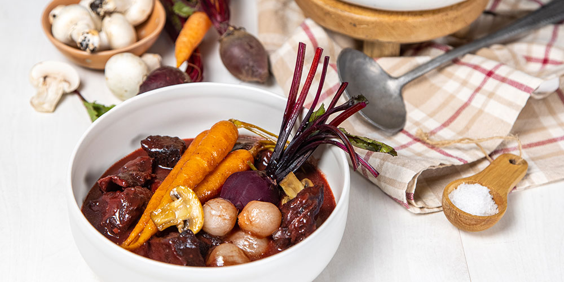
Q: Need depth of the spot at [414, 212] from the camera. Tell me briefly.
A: 23.1 in or so.
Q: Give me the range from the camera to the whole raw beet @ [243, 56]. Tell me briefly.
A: 26.6 in.
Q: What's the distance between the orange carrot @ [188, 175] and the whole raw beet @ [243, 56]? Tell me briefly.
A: Approximately 7.3 in.
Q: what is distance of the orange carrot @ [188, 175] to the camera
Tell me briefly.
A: Approximately 20.4 in.
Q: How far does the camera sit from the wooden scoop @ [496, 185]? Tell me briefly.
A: 22.7 in from the camera.
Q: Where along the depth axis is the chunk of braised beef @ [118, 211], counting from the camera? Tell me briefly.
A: The camera is 19.7 in from the chunk of braised beef @ [118, 211].
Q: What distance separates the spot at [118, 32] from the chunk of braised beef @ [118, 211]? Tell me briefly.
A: It's about 8.9 in.
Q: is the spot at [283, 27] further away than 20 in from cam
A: Yep
